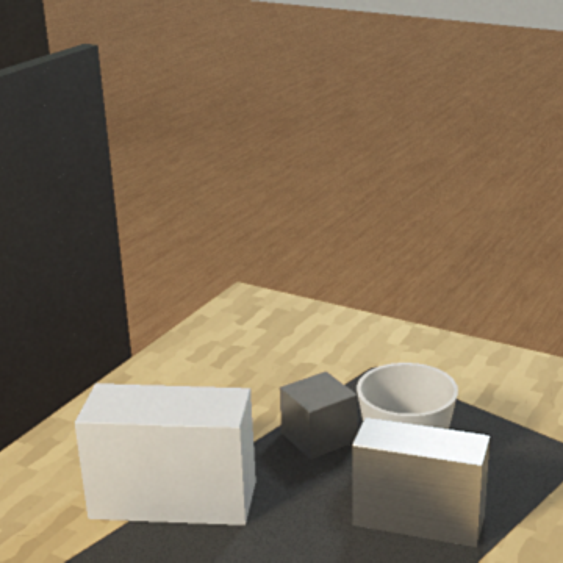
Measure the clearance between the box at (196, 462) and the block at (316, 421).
5.5 centimeters.

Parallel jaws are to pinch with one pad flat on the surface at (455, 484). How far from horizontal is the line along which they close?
0 degrees.

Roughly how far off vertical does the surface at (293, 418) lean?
0 degrees.

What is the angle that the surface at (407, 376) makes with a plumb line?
10 degrees.

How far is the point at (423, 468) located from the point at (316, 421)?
13.9 centimeters.

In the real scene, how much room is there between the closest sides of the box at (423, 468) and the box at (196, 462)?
8.5 centimeters.

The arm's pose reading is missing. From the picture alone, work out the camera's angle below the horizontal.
26 degrees.

